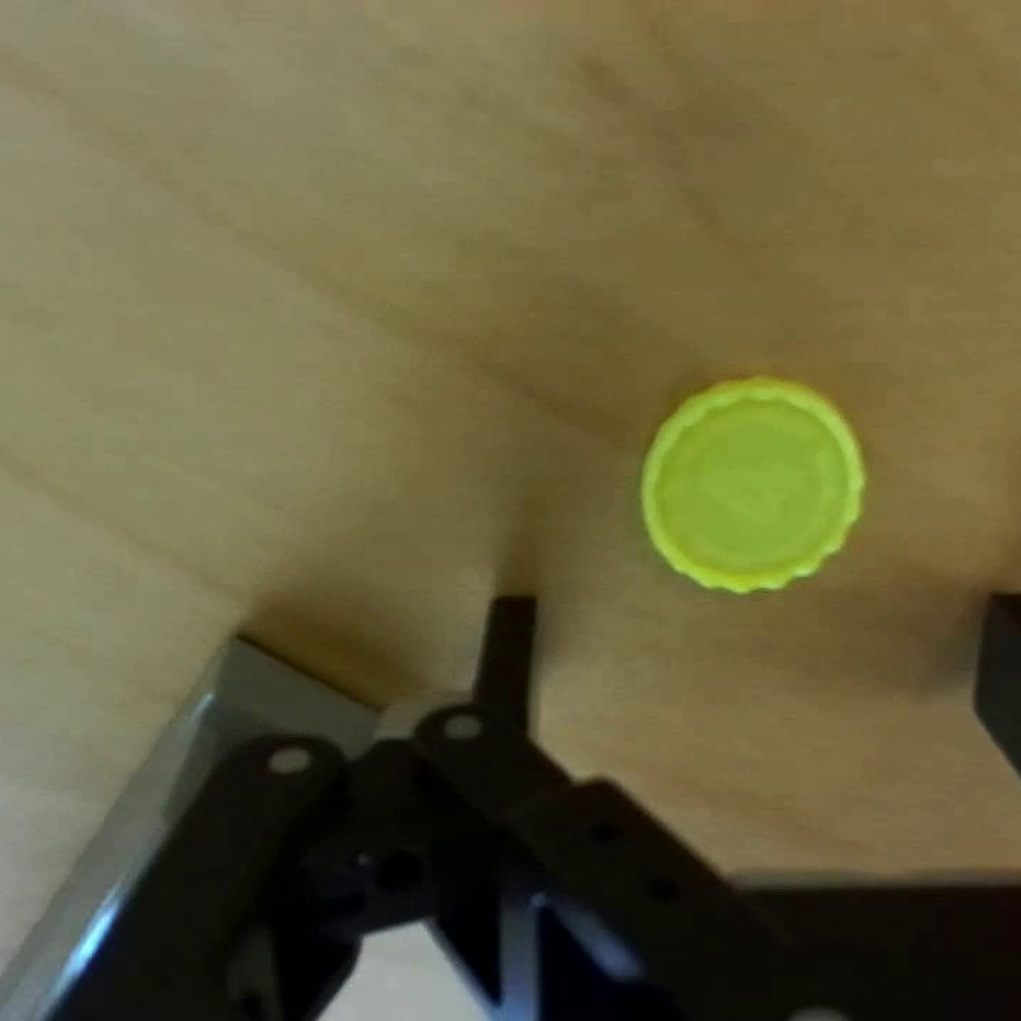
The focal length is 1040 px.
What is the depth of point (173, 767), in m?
0.152
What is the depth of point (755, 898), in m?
0.093
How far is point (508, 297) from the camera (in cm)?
14.3
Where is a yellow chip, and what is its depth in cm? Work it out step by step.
Position in the image: (753, 487)
Edges: (640, 485), (865, 485)
Apparent span = 865 - 640 = 225 px
Actual span ~ 3.2 cm
Depth = focal length * actual span / apparent span = 1040 * 3.2 / 225 = 14.8 cm
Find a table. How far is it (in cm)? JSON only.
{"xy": [17, 427], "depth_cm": 15.2}
